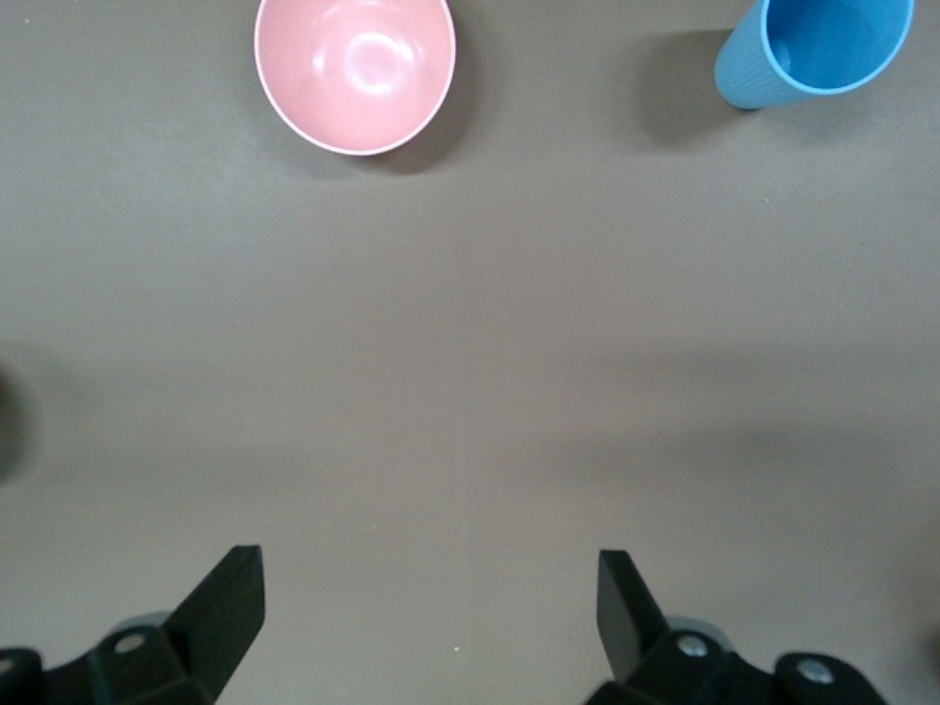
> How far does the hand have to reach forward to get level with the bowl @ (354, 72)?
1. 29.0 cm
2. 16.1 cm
1
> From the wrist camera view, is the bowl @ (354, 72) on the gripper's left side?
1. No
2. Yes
2
